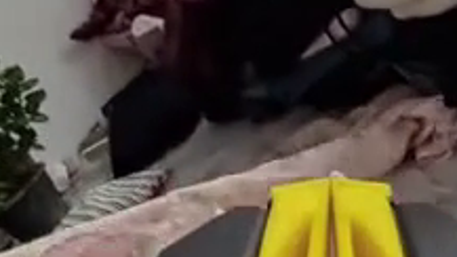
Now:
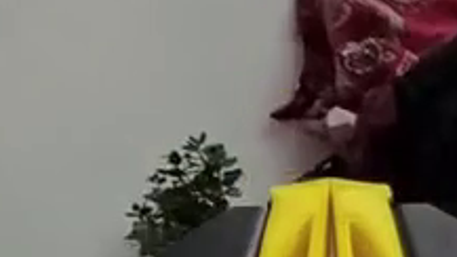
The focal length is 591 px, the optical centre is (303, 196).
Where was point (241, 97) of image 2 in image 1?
[35, 19]
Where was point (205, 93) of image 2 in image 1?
out of view
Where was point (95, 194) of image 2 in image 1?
out of view
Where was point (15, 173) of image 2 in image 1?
out of view
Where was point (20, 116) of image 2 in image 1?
out of view
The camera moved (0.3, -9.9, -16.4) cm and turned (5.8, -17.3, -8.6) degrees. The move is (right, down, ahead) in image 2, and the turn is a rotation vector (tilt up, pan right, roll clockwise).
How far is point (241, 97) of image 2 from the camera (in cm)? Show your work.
In image 1: (35, 19)
Lens distortion: too large to triangulate
Depth by eye ≈ 216.9 cm
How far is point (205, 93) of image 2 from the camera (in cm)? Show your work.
In image 1: out of view, so can't triangulate
Depth by eye ≈ 213.9 cm
